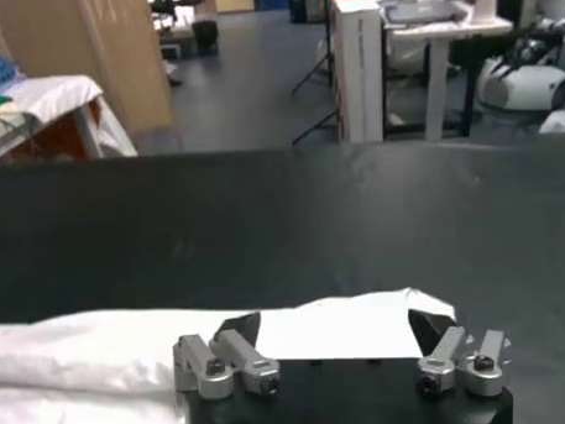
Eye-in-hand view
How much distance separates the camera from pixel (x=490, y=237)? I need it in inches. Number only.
16.6
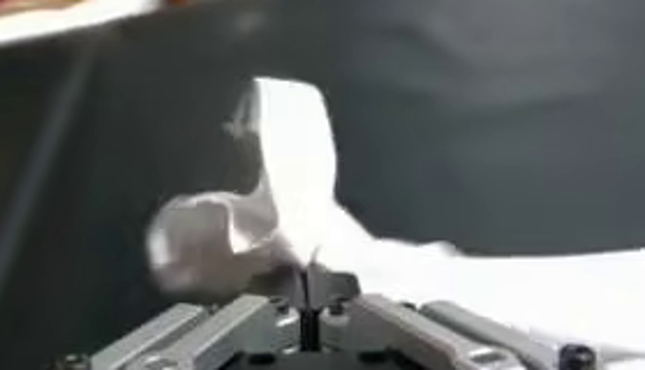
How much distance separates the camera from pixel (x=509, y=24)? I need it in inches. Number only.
20.6
